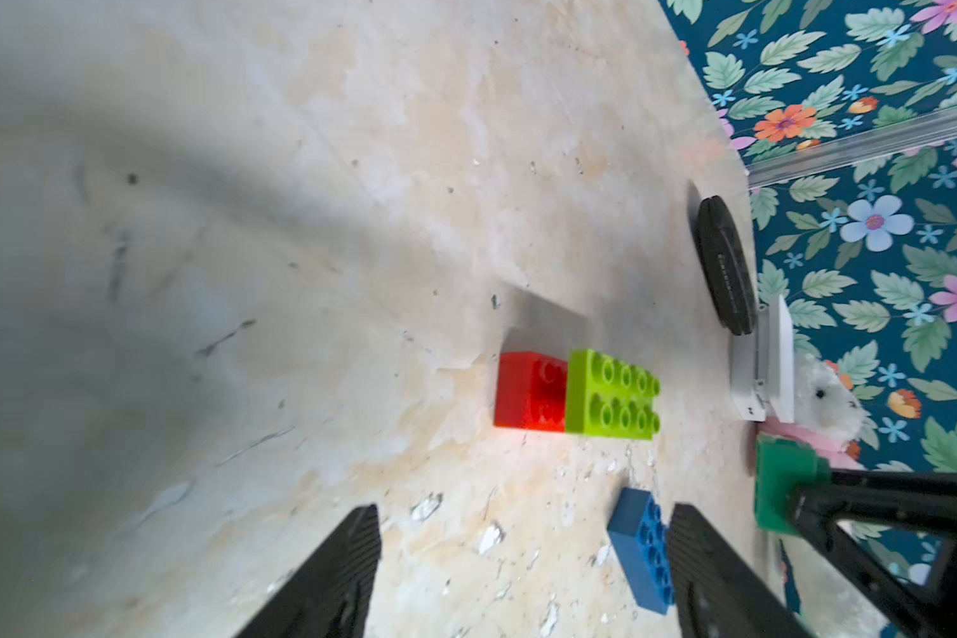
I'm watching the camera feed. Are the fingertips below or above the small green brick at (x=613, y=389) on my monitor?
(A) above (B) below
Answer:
B
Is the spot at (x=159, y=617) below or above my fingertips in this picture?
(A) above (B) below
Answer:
B
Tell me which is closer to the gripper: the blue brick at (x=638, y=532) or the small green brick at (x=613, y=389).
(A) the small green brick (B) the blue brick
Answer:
A
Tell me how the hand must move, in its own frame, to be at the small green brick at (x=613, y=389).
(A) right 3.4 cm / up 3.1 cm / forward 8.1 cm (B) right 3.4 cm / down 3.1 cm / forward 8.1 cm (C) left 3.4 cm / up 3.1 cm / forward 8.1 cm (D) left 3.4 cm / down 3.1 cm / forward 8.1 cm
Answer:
B
